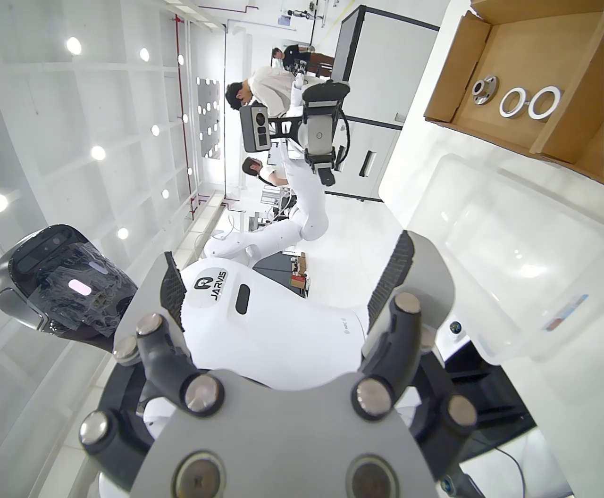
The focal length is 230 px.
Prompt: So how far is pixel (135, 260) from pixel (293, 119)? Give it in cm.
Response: 528.8 cm

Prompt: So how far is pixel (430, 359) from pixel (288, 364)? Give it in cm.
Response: 35.1 cm

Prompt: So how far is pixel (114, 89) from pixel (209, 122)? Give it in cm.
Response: 254.7 cm

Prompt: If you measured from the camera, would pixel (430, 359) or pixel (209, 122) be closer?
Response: pixel (430, 359)

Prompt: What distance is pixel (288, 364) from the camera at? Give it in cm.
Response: 38.2 cm

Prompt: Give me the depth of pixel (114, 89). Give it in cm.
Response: 362.1 cm

